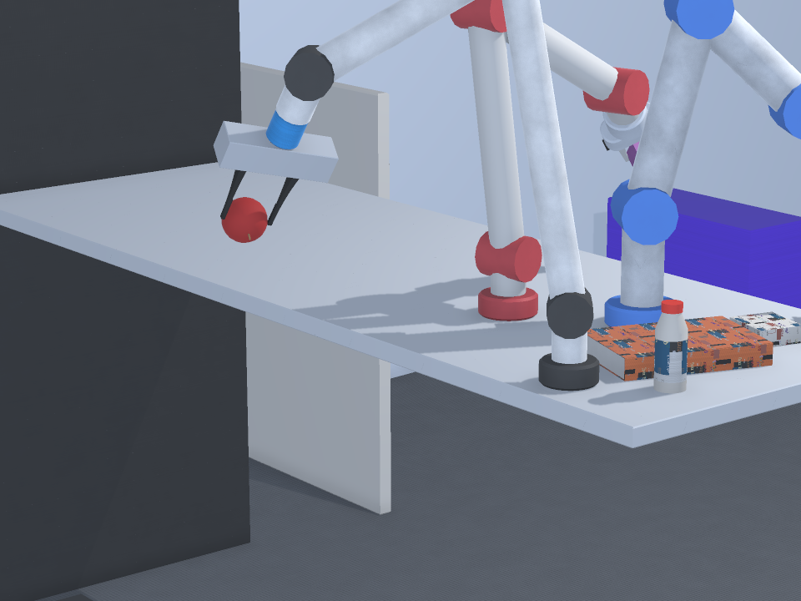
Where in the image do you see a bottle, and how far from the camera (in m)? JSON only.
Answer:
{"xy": [671, 349], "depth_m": 3.161}

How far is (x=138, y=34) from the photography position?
459.6cm

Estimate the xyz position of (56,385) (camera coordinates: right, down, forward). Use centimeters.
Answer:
(-69.5, 17.1, 464.0)

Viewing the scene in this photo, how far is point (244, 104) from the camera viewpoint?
17.586 feet

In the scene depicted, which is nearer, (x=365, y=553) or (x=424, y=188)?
(x=365, y=553)

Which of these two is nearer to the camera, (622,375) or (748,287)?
(622,375)

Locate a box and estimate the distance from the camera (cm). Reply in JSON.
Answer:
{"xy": [771, 327], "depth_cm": 340.3}

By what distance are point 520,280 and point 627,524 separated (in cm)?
171.4

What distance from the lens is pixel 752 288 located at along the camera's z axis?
6.204 metres

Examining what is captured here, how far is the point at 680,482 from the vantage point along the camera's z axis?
5.404 m

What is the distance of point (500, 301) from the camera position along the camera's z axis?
3540 millimetres

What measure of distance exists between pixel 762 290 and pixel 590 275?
2.495 metres

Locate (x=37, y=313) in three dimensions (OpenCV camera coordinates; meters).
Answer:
(-0.724, 0.026, 4.578)

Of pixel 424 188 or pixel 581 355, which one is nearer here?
pixel 581 355

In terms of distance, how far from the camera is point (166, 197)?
444.1 cm

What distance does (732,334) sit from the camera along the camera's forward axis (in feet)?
10.979

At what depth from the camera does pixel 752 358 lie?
3.295m

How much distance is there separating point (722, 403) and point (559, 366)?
230 millimetres

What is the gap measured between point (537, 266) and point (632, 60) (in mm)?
3223
